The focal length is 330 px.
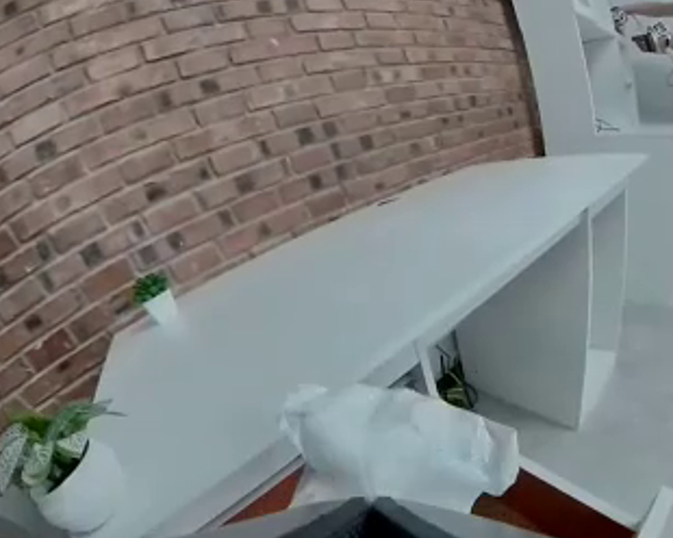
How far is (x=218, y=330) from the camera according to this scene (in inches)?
16.21

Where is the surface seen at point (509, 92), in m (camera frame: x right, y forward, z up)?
(0.741, 1.312, 0.824)

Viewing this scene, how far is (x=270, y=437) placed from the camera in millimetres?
192

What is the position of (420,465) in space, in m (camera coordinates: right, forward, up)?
(0.030, 0.102, -0.071)

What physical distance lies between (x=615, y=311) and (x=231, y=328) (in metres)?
1.17

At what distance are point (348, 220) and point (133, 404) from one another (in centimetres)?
66.1

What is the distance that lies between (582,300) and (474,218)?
40.1 centimetres

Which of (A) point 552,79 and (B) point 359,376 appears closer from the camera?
(B) point 359,376

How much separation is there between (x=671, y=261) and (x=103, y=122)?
196.1 centimetres

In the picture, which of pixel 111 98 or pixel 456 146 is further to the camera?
pixel 456 146

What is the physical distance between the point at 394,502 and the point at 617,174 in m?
0.77

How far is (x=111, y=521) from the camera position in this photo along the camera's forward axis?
151mm

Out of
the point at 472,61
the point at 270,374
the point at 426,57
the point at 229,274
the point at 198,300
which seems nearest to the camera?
the point at 270,374

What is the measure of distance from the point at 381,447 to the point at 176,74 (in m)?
0.86

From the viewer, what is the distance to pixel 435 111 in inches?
42.81

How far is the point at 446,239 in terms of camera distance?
45.1 centimetres

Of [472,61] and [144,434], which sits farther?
[472,61]

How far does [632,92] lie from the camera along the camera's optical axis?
1532 millimetres

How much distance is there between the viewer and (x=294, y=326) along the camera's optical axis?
0.34 meters

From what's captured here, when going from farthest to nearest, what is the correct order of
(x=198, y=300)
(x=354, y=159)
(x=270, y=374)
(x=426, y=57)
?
(x=426, y=57)
(x=354, y=159)
(x=198, y=300)
(x=270, y=374)

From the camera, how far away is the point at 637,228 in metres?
1.12

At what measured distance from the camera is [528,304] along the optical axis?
777mm

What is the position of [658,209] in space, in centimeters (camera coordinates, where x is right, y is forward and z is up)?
(131.8, 101.6, 32.1)
